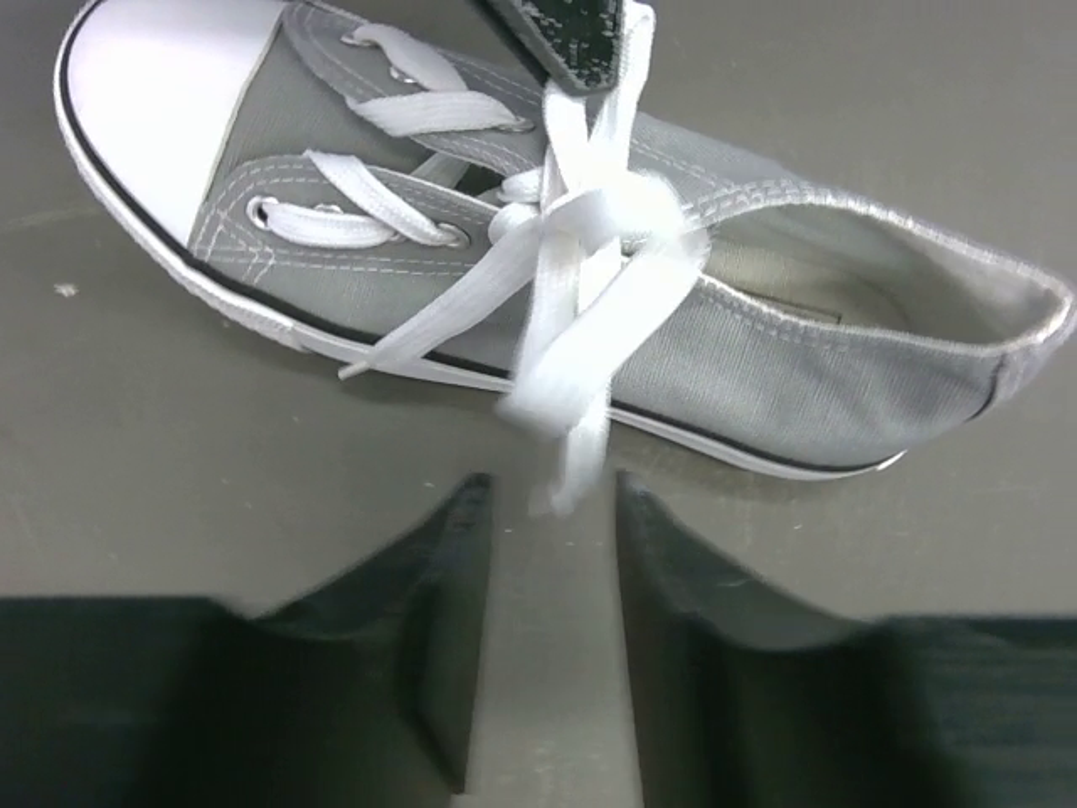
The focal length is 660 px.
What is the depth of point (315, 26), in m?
0.16
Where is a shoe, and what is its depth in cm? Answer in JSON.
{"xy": [372, 194], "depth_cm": 15.7}
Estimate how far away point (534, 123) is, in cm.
14.9
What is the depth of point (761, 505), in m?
0.20
